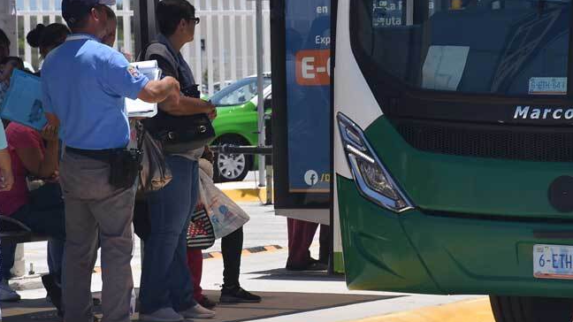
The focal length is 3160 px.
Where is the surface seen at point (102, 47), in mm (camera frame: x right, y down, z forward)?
(-925, -570, 15840)

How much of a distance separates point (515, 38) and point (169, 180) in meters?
3.47

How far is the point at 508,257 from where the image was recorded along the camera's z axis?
14.5 metres

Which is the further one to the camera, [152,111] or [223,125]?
[223,125]

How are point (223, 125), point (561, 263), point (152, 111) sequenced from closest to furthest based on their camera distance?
1. point (561, 263)
2. point (152, 111)
3. point (223, 125)

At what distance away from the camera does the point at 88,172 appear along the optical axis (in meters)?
15.8

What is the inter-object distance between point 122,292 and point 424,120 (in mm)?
1996

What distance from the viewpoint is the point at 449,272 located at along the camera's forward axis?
48.7ft

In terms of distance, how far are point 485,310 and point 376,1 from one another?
4.40 meters

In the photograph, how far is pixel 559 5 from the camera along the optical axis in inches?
578

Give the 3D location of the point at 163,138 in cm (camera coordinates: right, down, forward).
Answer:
(-70, -13, 1792)

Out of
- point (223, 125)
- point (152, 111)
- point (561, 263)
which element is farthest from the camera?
point (223, 125)

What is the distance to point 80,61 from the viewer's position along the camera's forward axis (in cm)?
1581

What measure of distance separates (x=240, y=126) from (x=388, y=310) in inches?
1212

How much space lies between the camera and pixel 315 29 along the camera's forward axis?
74.8ft

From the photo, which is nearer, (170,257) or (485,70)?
(485,70)

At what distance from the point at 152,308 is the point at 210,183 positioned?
144 cm

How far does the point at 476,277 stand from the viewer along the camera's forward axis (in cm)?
1473

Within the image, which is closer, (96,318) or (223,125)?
(96,318)

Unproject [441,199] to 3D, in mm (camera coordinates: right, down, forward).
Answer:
(727, 180, 14807)

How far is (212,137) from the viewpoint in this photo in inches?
723

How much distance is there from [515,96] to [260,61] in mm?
27422

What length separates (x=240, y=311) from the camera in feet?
63.9
